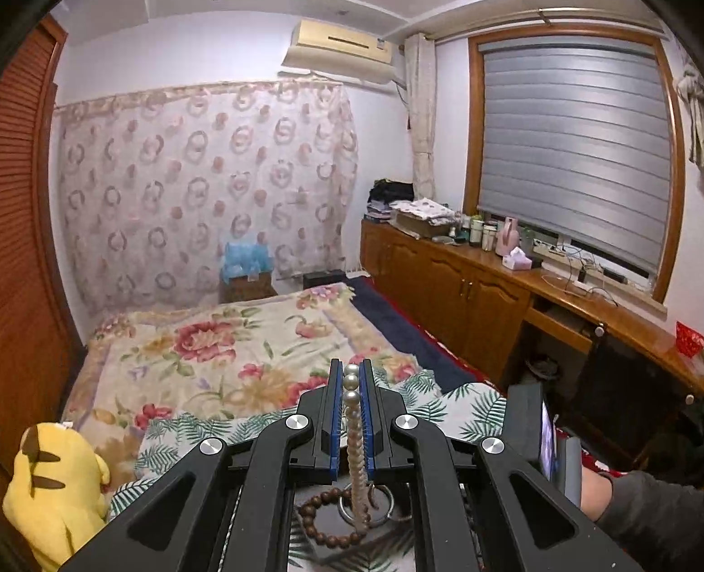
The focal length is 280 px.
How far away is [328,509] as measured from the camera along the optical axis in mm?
253

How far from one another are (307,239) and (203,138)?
110.8 cm

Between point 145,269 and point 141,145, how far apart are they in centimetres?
86.9

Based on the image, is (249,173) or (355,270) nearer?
(249,173)

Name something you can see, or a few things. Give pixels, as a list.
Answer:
- bangle [388, 502]
- yellow plush toy [52, 488]
- white pearl necklace [354, 448]
- bead bracelet [319, 524]

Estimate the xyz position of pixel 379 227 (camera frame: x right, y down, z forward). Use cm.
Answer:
(21.6, -45.2, 213.1)

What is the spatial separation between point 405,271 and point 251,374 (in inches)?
53.26

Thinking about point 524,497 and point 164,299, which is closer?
point 524,497

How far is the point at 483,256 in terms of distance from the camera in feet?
4.967

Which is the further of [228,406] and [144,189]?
[144,189]

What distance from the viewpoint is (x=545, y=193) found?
1351 millimetres

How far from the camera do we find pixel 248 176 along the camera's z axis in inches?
68.89

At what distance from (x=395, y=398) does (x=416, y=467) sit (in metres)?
0.030

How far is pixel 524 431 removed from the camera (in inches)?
5.53

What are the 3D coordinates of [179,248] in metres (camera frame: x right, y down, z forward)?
(-1.196, -0.272, 1.659)

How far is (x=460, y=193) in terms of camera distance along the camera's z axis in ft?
6.163

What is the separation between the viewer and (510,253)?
1.312m

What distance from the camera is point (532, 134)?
4.276 ft
